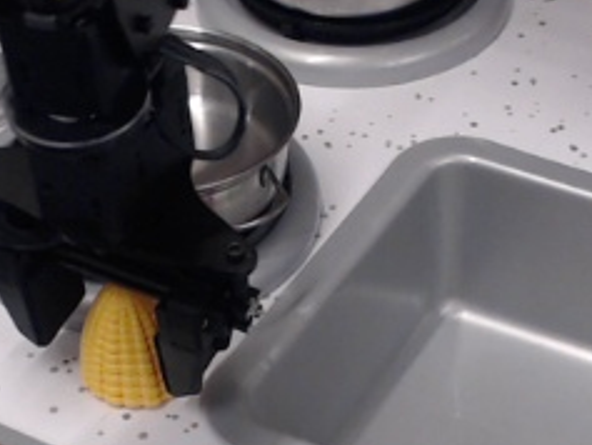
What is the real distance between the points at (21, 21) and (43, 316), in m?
0.133
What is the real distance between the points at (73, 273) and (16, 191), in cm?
5.5
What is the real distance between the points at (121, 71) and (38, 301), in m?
0.110
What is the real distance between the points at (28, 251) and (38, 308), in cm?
2.6
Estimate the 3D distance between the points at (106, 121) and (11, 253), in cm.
7.7
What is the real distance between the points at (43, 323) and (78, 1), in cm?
14.0
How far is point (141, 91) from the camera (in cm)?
41.4
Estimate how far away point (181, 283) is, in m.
0.450
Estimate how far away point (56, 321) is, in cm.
50.6
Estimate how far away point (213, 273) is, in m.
0.437
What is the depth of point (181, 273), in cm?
44.9
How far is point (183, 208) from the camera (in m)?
0.449
